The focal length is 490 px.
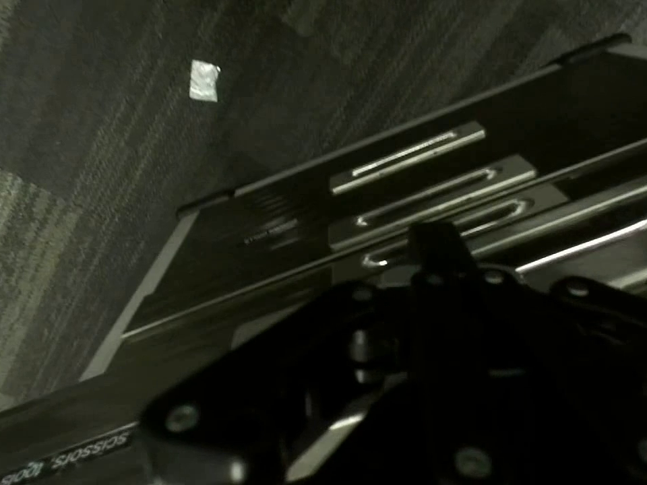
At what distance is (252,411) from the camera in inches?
3.42

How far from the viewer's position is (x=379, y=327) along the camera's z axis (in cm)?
11.7

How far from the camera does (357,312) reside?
116 mm

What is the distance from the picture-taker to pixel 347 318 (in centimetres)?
11.4

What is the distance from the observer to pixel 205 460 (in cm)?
7.9
